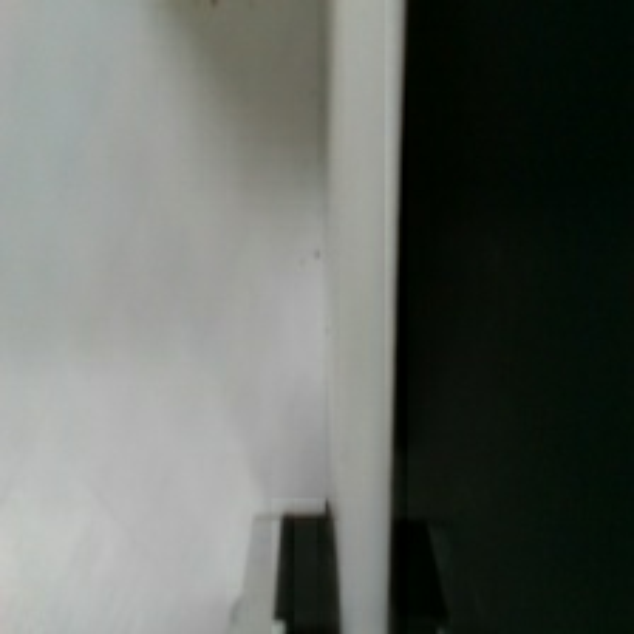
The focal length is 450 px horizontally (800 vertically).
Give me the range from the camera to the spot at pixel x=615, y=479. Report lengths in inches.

approx. 4.1 in

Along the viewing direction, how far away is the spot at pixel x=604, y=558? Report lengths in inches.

approx. 4.3 in

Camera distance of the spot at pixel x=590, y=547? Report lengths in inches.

approx. 4.3 in

